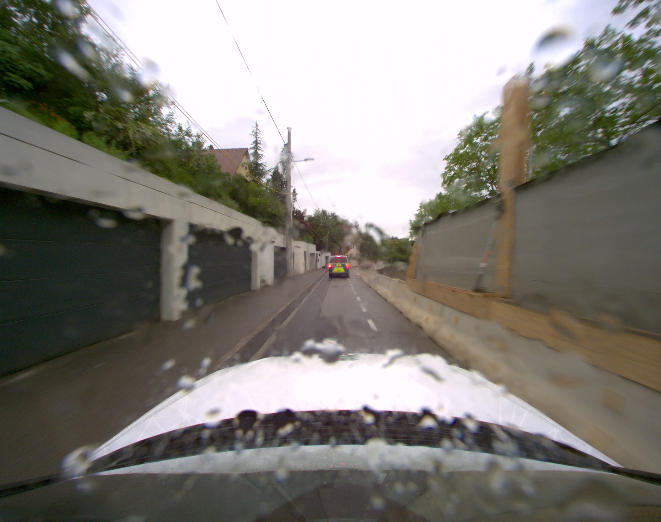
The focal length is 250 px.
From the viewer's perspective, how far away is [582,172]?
8.27 ft

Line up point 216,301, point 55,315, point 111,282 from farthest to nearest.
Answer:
point 216,301
point 111,282
point 55,315

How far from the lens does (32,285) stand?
10.4ft

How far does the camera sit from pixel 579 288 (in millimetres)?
2514

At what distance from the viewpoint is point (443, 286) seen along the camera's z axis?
4.77 meters

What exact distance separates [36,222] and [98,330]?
1819 millimetres

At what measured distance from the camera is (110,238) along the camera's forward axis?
4.24m

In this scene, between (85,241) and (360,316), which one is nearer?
(85,241)

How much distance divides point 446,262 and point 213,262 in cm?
673

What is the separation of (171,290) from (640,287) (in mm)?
7139

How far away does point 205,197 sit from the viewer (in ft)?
22.0

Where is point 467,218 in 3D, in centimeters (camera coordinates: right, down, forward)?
(255, -78, 478)

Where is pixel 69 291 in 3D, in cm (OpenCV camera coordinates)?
(-390, 47, 363)

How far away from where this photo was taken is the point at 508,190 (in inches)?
141

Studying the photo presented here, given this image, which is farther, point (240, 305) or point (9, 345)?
point (240, 305)

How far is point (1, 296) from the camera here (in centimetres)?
274

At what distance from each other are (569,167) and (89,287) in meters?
6.72

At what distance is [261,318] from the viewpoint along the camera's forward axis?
6.15 m

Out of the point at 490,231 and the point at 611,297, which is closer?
the point at 611,297

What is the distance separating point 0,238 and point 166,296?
2957mm

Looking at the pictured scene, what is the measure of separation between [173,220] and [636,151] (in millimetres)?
7080

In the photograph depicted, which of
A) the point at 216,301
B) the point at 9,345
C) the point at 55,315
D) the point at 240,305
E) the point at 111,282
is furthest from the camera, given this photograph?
the point at 216,301

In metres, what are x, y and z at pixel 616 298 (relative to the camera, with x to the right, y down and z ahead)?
(2.47, 0.34, 2.17)
